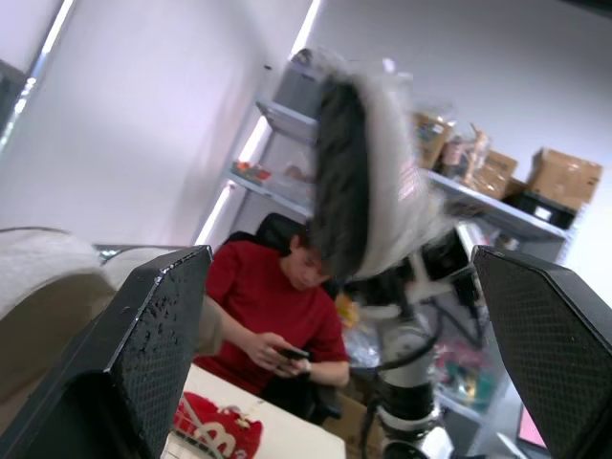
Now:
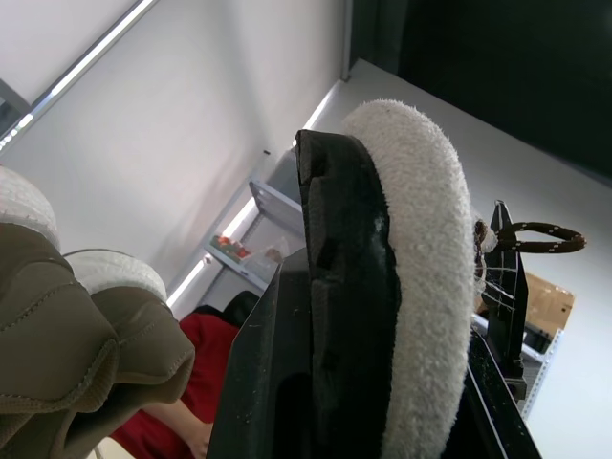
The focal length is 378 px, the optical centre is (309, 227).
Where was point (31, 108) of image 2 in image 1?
[28, 75]
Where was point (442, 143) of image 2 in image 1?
moved
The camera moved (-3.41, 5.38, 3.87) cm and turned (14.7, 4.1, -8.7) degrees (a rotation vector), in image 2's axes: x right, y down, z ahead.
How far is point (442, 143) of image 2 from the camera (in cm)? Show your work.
Same point in image 1: it moved, so can't triangulate
Estimated depth ≈ 6.3 cm
